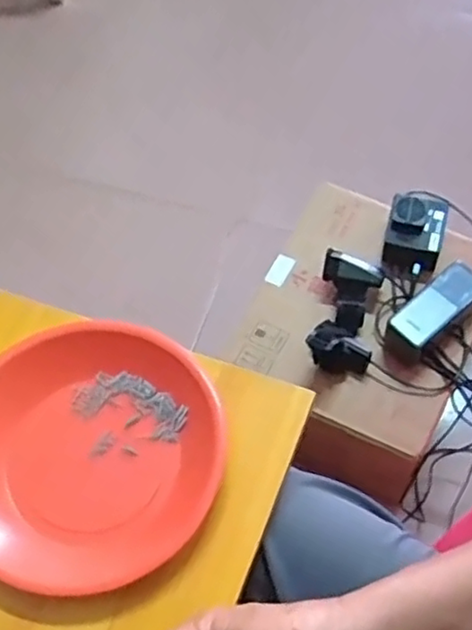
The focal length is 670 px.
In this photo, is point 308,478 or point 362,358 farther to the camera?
point 362,358

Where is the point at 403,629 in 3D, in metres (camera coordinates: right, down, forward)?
(0.091, 0.172, 0.337)

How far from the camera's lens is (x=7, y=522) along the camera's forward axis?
1.508 feet

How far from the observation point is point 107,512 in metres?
0.47

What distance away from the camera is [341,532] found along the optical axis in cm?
49.5

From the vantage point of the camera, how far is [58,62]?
1.53 m

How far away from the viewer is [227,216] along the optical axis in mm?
1264

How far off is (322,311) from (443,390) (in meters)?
0.18

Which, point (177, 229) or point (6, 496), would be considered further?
point (177, 229)

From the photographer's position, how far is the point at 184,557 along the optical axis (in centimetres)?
45.8

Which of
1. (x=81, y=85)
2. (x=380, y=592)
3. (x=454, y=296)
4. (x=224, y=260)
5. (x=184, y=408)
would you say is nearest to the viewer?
(x=380, y=592)

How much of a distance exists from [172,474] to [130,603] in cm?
9.4

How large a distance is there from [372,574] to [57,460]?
0.814ft

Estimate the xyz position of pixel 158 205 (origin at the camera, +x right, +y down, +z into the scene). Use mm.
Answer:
(-141, -201, 1358)

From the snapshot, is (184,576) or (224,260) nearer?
(184,576)

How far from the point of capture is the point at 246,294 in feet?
4.44

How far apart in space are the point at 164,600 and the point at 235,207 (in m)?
0.88

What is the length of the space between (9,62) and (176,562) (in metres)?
1.37

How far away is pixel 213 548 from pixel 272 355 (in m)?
0.38

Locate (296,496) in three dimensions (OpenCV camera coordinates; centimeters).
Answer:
(4.7, 14.1, 50.3)

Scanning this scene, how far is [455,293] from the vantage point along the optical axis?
2.518 ft

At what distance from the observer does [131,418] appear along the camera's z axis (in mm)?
507

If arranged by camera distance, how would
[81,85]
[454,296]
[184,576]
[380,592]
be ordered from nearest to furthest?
[380,592] → [184,576] → [454,296] → [81,85]
